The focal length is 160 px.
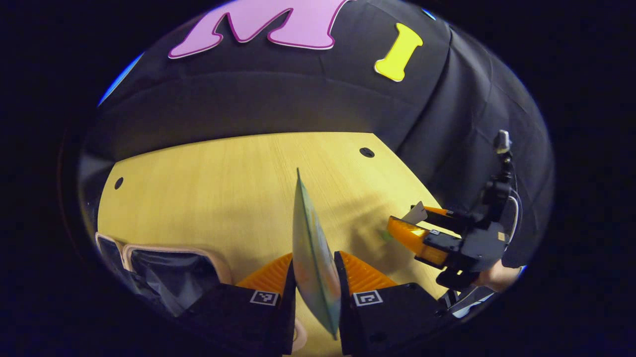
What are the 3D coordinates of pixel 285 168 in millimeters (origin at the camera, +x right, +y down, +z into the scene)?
(-77, -35, 380)

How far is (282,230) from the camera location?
0.260 metres

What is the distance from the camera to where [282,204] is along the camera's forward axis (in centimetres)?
30.3

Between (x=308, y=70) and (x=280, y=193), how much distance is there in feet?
1.066

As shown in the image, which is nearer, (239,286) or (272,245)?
(239,286)

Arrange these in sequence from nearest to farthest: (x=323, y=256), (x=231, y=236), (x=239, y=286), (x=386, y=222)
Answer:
(x=239, y=286) < (x=323, y=256) < (x=231, y=236) < (x=386, y=222)

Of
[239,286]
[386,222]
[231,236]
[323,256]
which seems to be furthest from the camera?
[386,222]

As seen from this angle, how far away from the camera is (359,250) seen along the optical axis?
26.7 centimetres

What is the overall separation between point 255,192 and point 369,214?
25.5 cm

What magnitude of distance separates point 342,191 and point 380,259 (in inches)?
7.76

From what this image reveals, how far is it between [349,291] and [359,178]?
0.375 metres

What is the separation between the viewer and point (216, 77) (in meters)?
0.209

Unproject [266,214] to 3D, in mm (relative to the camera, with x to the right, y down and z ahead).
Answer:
(-94, 69, 276)

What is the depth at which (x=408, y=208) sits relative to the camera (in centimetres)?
38.8

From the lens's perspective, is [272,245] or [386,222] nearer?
[272,245]

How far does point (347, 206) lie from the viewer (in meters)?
0.345

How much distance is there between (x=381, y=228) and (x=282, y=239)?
0.689 ft

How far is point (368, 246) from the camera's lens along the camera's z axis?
277 mm

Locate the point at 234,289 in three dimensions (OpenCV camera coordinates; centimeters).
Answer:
(-4.8, 7.0, 6.1)

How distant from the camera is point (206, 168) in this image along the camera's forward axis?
0.310m

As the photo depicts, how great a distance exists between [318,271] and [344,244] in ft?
0.664

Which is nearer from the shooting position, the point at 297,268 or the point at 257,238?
the point at 297,268

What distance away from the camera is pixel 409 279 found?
227mm
